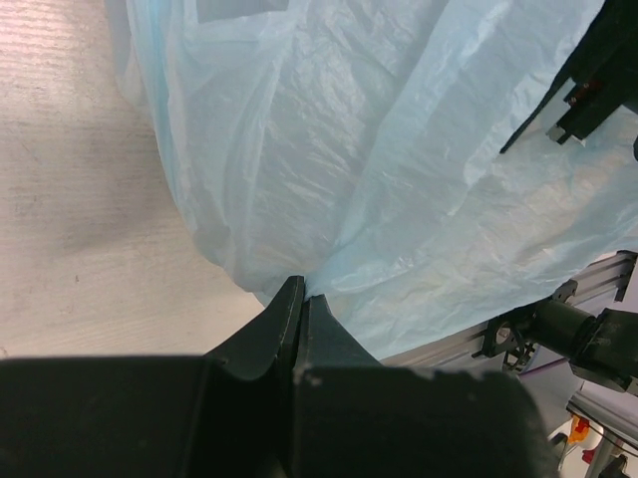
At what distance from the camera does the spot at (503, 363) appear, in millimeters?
516 mm
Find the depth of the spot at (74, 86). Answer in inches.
7.0 in
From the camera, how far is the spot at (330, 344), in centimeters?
8.6 cm
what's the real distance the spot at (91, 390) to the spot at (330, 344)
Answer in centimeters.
5.9 cm
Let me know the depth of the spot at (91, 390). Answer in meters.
0.031 m
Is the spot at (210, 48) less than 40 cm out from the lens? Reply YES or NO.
YES
